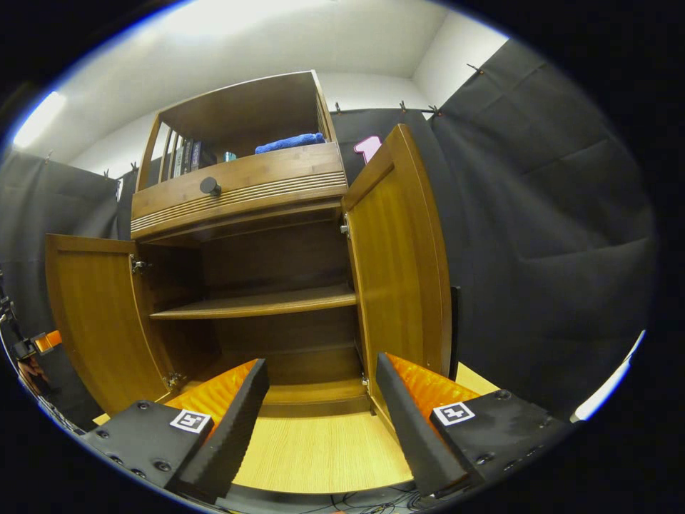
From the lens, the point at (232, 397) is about 0.084 m away.
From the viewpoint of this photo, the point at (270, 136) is 0.823 m away.
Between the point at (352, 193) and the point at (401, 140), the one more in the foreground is the point at (401, 140).
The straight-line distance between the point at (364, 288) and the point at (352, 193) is 0.227 m.
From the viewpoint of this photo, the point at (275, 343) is 0.897 m away.
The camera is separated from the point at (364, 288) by 0.490 m.
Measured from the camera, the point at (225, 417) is 0.064 m away.
